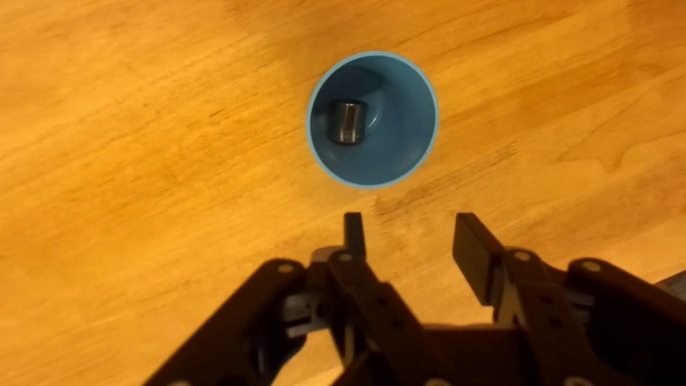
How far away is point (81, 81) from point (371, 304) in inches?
10.54

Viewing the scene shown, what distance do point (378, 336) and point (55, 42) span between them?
11.24 inches

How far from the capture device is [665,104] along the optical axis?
0.338 metres

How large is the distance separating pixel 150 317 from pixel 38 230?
109 millimetres

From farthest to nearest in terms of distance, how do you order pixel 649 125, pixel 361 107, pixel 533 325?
pixel 649 125 → pixel 361 107 → pixel 533 325

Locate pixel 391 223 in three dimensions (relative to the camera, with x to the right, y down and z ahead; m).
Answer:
(0.040, 0.025, 0.339)

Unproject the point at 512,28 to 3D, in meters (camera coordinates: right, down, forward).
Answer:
(0.125, -0.125, 0.294)

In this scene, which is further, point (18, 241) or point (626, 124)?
point (626, 124)

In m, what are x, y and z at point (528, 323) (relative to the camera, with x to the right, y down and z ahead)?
(0.042, 0.029, 0.090)

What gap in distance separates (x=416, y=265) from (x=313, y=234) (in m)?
0.101

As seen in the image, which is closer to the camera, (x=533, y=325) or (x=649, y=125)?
(x=533, y=325)

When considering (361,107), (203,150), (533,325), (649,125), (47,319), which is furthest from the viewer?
(649,125)

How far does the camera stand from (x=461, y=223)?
167 mm

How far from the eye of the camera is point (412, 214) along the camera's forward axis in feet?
1.112

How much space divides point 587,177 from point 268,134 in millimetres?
282

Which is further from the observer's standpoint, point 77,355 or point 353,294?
point 77,355

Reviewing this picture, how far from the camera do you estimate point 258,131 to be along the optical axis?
0.293 m

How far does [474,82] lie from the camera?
0.305 meters

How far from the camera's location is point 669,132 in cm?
34.9

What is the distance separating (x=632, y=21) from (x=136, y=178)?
1.306 ft

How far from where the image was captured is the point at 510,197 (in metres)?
0.348

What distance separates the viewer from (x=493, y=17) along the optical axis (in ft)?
0.949

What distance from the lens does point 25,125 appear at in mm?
267
